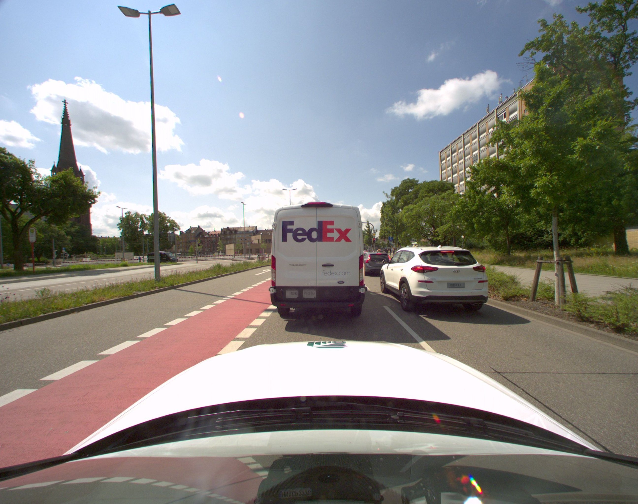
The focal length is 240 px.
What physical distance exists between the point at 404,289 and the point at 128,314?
7.05 m

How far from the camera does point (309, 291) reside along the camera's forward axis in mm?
4878

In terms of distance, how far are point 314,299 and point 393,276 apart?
333 centimetres

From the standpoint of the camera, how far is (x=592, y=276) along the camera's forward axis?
956 centimetres

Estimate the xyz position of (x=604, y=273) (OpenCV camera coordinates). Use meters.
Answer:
(11.65, 0.92, 9.90)

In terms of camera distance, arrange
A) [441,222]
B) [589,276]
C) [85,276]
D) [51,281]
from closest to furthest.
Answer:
[589,276] < [51,281] < [85,276] < [441,222]

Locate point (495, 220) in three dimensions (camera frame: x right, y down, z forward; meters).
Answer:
(11.29, -1.98, 15.71)

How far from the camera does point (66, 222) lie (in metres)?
24.3

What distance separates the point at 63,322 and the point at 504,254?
24.6 meters

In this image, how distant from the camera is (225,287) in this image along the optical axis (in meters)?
10.5

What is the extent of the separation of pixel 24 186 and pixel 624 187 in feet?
142

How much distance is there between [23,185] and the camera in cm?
2111

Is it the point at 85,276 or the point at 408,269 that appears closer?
the point at 408,269

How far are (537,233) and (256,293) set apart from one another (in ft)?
101

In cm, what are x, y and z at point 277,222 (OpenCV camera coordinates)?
(-98, -59, 505)

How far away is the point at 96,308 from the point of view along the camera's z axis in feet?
21.7

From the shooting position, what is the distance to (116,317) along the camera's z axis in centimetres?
571

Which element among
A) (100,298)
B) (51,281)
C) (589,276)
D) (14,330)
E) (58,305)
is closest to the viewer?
(14,330)

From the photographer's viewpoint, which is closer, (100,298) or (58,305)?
(58,305)

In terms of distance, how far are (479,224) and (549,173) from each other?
12522 millimetres

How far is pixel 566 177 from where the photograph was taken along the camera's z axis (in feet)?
17.1

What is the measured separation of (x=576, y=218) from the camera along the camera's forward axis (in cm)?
1481

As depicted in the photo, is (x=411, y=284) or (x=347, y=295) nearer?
(x=347, y=295)
